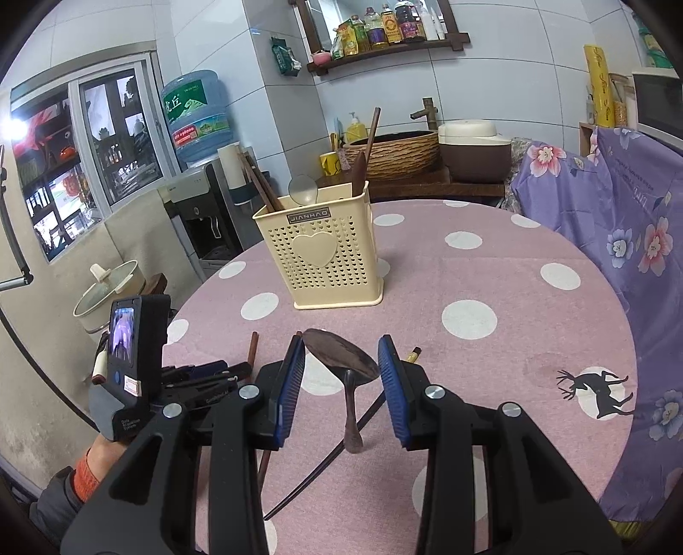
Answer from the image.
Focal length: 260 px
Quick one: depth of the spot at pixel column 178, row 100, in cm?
The spot at pixel column 178, row 100 sits about 70.0 centimetres away.

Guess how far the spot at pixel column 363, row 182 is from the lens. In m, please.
Approximately 0.278 metres.

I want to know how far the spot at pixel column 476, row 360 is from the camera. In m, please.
Roughly 0.244 metres.

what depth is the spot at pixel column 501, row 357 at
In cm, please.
The spot at pixel column 501, row 357 sits about 23.6 centimetres away.

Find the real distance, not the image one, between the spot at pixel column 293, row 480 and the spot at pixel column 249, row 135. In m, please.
About 1.174 metres, straight-line.

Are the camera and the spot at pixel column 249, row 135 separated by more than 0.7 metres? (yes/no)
yes

